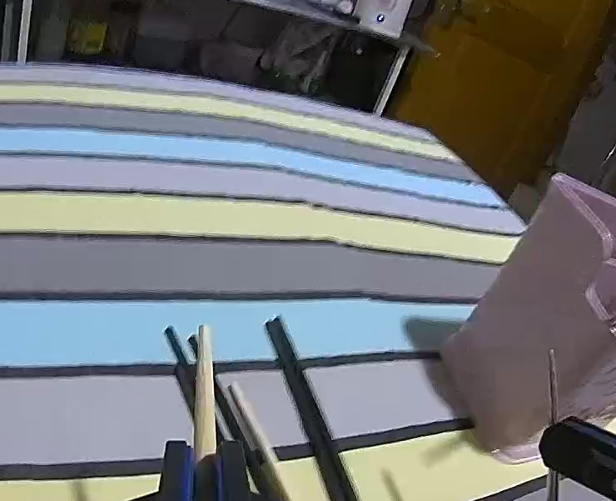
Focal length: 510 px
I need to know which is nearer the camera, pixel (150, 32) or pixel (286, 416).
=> pixel (286, 416)
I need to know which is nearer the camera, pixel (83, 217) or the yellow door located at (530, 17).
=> pixel (83, 217)
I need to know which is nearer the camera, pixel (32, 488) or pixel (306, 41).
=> pixel (32, 488)
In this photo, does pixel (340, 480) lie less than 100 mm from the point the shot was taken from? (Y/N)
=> N
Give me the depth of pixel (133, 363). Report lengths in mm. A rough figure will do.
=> 234
